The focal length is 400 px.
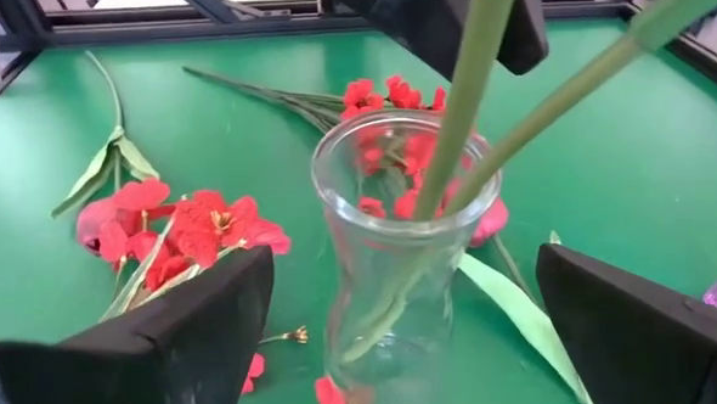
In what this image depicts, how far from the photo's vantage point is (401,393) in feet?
0.604

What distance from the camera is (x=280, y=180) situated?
301mm

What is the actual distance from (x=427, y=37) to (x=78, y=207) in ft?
0.944

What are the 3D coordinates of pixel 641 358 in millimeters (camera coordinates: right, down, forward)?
(52, 29, 70)

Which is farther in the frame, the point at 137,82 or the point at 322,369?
the point at 137,82

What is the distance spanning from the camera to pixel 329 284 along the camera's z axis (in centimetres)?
23.6

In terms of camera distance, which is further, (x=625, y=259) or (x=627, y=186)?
(x=627, y=186)

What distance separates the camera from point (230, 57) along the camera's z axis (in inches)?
17.39

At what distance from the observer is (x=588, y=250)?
25.1cm

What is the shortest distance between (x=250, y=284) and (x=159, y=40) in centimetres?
48.5

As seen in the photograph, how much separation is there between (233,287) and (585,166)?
30.9 centimetres

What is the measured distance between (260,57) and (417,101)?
0.216m

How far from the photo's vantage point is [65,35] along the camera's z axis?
0.463 meters

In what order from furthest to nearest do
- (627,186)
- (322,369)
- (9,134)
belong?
(9,134) > (627,186) > (322,369)

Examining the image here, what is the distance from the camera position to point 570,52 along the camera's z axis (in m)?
0.440

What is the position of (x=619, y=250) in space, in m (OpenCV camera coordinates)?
(0.170, 0.031, 0.250)

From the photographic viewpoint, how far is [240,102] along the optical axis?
0.378m

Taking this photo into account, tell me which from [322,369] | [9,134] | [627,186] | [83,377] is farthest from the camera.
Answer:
[9,134]

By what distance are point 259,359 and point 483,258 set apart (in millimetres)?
146

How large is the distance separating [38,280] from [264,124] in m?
0.196

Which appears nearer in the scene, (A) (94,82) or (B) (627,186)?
(B) (627,186)

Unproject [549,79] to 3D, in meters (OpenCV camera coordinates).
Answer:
(0.198, -0.126, 0.400)

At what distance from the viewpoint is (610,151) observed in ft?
1.048
